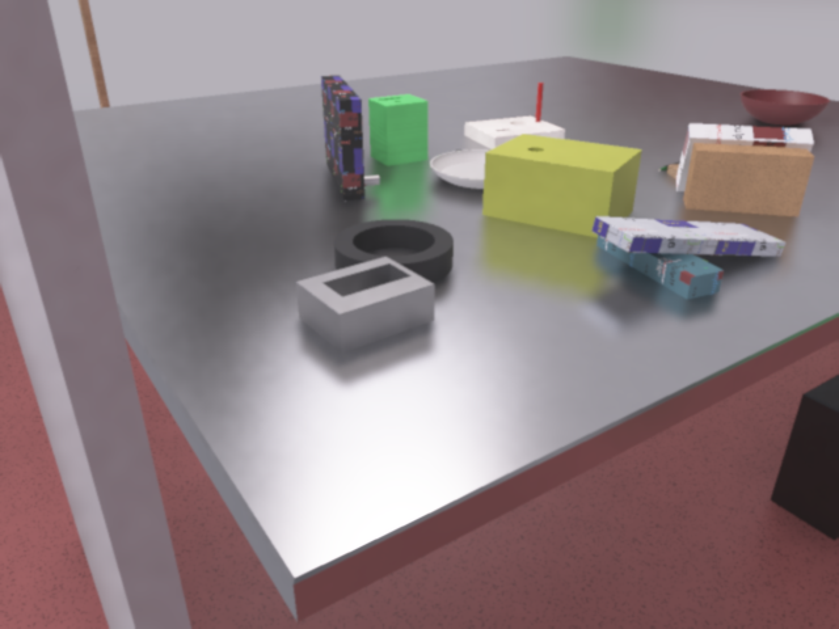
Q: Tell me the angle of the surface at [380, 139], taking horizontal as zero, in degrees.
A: 90
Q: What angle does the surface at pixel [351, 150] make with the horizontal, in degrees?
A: 90
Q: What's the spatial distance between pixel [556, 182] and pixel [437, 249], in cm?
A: 17.0
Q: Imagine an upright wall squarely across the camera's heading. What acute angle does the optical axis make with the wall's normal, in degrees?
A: 28
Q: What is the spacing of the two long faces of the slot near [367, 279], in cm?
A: 3.1
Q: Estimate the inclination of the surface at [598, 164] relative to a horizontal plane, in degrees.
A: 2
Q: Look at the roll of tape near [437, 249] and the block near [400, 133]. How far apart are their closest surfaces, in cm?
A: 27.1
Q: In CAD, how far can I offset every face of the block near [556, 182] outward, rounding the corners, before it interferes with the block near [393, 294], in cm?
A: 21.3
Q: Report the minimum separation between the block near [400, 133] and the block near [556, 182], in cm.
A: 17.6
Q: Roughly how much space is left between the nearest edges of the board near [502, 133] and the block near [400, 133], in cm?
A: 10.8
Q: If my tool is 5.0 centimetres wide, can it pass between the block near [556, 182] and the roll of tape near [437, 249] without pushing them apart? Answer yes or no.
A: yes
